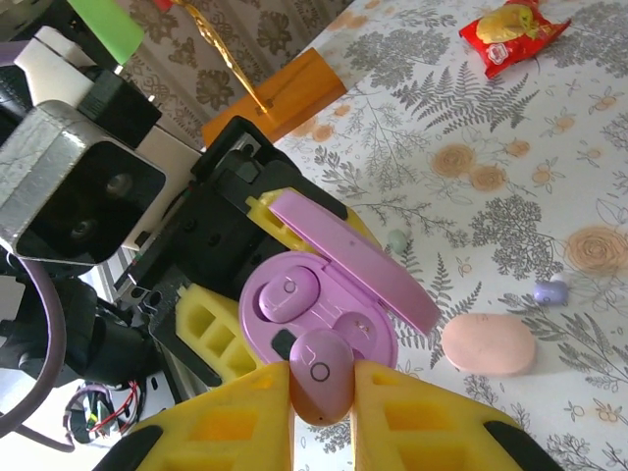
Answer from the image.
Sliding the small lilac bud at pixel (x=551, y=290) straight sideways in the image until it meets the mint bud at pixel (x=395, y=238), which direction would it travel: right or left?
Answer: left
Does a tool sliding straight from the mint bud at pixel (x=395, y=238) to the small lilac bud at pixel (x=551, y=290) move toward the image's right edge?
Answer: yes
